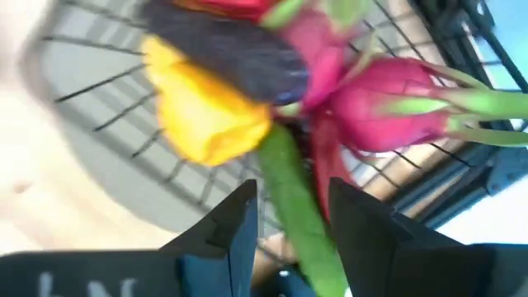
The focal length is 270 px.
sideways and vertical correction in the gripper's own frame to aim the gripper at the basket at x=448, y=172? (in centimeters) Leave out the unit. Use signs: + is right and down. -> [21.0, 8.3]
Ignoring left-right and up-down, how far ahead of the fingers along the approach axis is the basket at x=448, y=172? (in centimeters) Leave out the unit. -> 18.7
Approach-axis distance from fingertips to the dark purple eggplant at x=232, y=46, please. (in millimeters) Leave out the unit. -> 70
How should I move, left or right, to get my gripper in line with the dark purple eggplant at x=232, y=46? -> left
